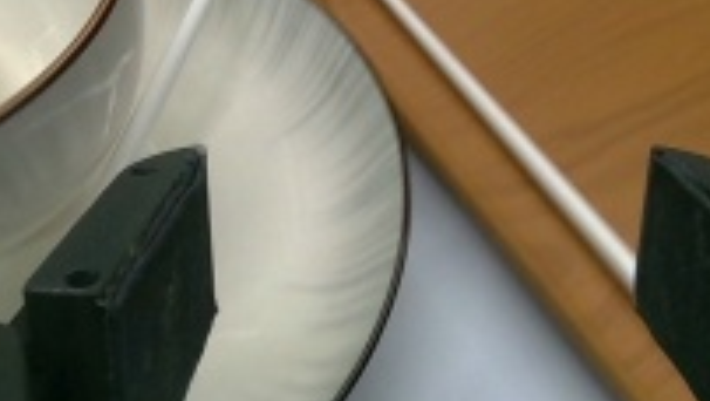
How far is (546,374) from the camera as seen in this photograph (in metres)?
0.177

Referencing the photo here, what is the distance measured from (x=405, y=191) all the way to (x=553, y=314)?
51mm

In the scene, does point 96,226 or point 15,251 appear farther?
point 15,251

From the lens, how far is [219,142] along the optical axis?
20.2 centimetres

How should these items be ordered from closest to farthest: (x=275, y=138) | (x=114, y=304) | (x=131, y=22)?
(x=114, y=304), (x=131, y=22), (x=275, y=138)

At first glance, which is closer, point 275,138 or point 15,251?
point 15,251

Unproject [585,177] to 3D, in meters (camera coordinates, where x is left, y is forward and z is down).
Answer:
(-0.062, 0.205, -0.006)

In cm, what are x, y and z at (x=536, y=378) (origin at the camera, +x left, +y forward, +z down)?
(-4.1, 17.7, 4.0)

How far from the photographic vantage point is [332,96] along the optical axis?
0.196m

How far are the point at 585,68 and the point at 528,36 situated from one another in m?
0.020

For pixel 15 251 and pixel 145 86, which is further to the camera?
pixel 145 86

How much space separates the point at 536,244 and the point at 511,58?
6.5cm

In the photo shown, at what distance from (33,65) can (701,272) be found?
162mm

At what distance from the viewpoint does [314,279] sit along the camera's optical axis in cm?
17.5

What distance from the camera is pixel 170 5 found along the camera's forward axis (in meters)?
0.217

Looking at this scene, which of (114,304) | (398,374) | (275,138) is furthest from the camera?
(275,138)

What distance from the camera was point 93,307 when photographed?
6.8 centimetres

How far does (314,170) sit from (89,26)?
0.074m

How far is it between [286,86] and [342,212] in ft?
0.144

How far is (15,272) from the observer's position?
0.179 meters

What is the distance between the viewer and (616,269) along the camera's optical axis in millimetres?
187

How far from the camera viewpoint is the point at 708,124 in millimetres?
217

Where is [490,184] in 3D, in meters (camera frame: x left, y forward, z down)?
(-0.036, 0.202, -0.004)
